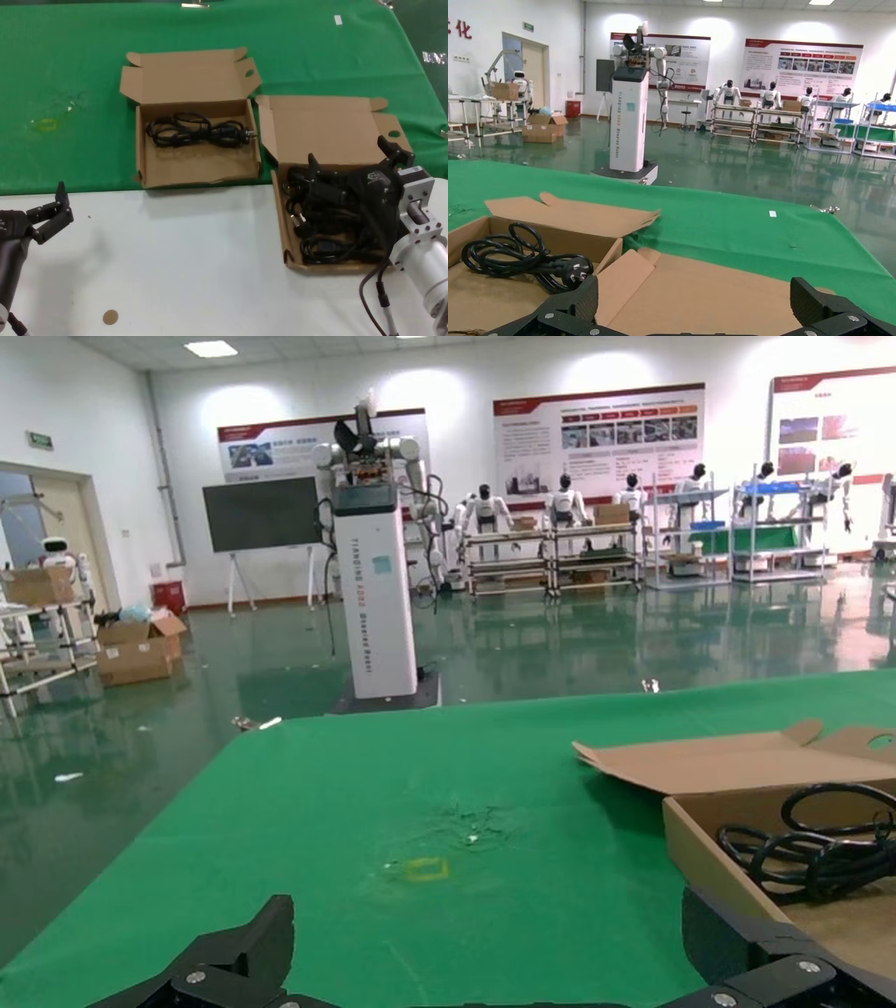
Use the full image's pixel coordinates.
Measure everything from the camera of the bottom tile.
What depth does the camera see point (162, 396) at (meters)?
Close to 6.44 meters.

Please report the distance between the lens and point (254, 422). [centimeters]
It's 638 centimeters away.

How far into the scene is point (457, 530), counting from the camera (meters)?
That's 5.99 meters.

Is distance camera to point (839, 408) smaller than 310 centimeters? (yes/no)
No

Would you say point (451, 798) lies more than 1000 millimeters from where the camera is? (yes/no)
No

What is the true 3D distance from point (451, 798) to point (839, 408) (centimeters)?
It comes to 753 centimeters.

